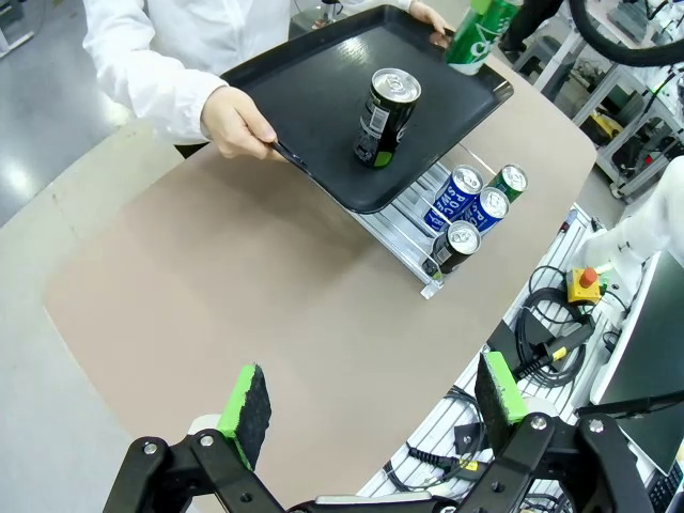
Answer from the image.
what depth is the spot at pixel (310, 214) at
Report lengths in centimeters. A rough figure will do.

Its depth is about 65 cm.

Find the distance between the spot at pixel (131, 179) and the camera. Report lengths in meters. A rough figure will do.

1.56 m from the camera.

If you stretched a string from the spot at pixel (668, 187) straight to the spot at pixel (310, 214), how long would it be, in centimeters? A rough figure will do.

That's roughly 77 cm.

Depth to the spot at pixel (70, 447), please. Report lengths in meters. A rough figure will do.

It's about 1.11 m away.

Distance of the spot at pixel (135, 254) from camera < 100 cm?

yes

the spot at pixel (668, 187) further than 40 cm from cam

yes

